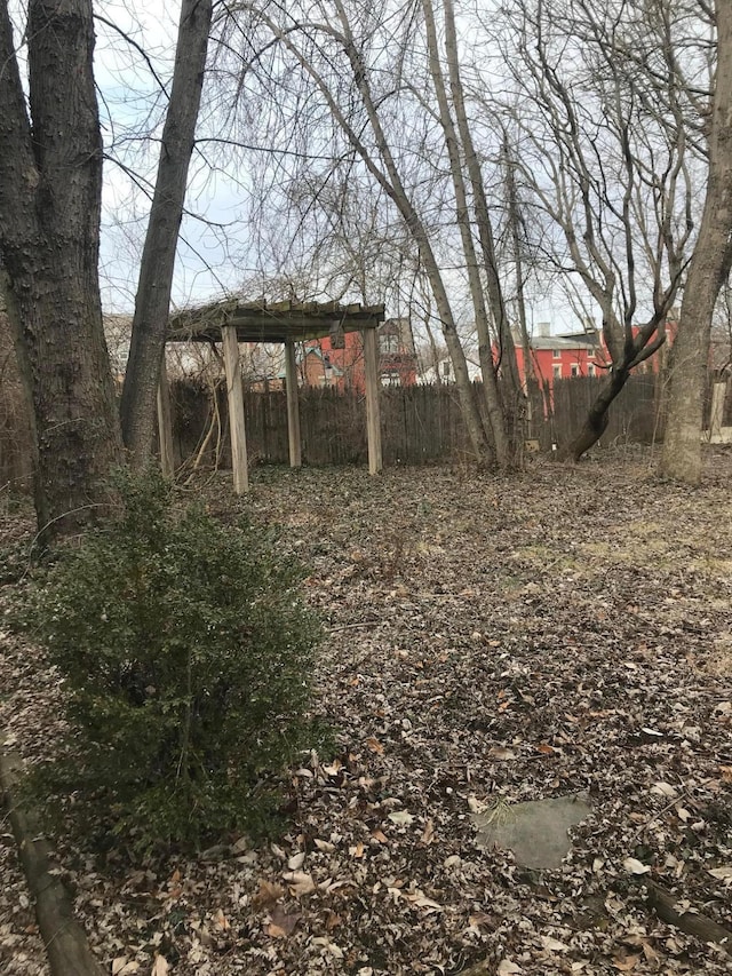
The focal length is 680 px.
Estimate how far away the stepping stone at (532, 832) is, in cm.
219.1
